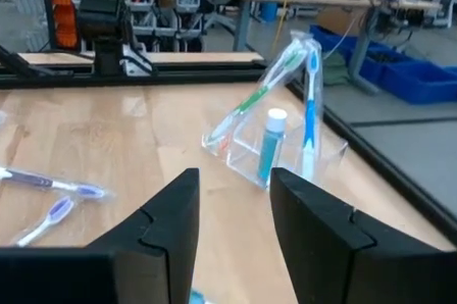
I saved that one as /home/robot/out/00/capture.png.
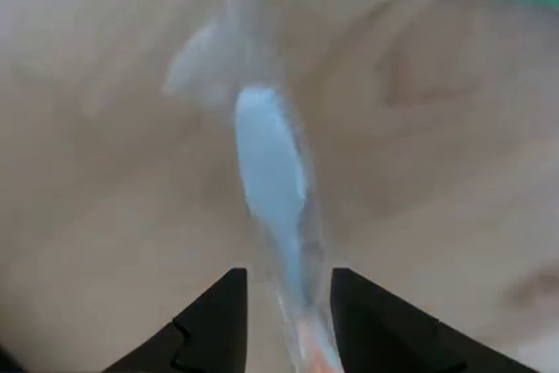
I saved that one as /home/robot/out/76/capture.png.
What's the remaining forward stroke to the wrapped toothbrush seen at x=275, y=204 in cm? About 1.0cm.
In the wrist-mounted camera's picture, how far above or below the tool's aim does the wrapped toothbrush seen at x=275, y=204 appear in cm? Up 1.8cm.
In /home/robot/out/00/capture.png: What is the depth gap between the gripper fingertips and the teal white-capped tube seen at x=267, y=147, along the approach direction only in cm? About 27.1cm.
